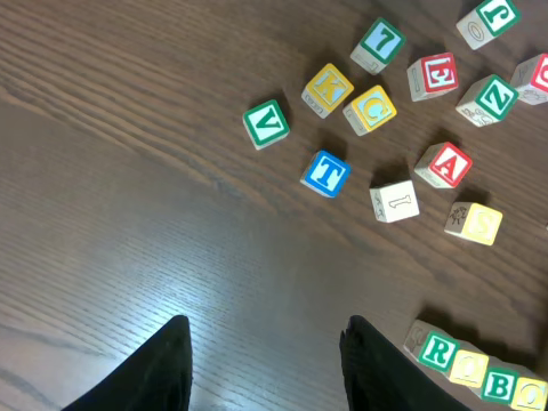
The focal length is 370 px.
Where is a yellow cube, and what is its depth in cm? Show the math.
Location: (369, 112)
Edges: (351, 123), (388, 99)
Size in the image = sqrt((388 - 351)^2 + (123 - 99)^2) = 44 px
True size: about 3.6 cm
Depth = focal length * true size / size in the image = 370 * 3.6 / 44 = 30.3 cm
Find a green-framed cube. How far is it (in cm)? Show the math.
Location: (265, 121)
Edges: (256, 106), (274, 142)
Size in the image = sqrt((274 - 256)^2 + (142 - 106)^2) = 40 px
True size: about 3.3 cm
Depth = focal length * true size / size in the image = 370 * 3.3 / 40 = 30.5 cm
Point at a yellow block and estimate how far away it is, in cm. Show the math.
Location: (483, 222)
Edges: (476, 241), (488, 207)
Size in the image = sqrt((488 - 476)^2 + (241 - 207)^2) = 36 px
True size: about 3.0 cm
Depth = focal length * true size / size in the image = 370 * 3.0 / 36 = 30.8 cm
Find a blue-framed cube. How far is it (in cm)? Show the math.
Location: (328, 170)
Edges: (317, 191), (336, 157)
Size in the image = sqrt((336 - 317)^2 + (191 - 157)^2) = 39 px
True size: about 3.2 cm
Depth = focal length * true size / size in the image = 370 * 3.2 / 39 = 30.4 cm
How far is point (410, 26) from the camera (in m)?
0.34
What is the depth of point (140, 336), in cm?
33.9
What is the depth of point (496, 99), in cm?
31.2
